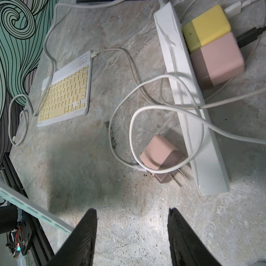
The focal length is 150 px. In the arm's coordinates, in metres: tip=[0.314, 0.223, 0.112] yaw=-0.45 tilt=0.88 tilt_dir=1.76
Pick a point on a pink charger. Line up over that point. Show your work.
Pink charger: at (159, 156)
Spot straight below the gripper: (183, 192)
Offset right in the image ≈ -0.018 m
Offset up in the image ≈ 0.039 m
Image right, in the arm's axes = (cos(yaw), sin(yaw)) = (cos(-0.45), sin(-0.45)) = (0.900, -0.435)
Image up, in the arm's axes = (-sin(yaw), cos(yaw)) = (0.435, 0.900)
Move = offset right × image right + offset up × image up = -0.018 × (0.900, -0.435) + 0.039 × (0.435, 0.900) = (0.001, 0.043) m
New position = tip + move = (0.314, 0.223) + (0.001, 0.043) = (0.315, 0.266) m
Distance to move = √(0.001² + 0.043²) = 0.043 m
Lined up to begin with (within 0.02 m)? 0.043 ≥ 0.02, so no
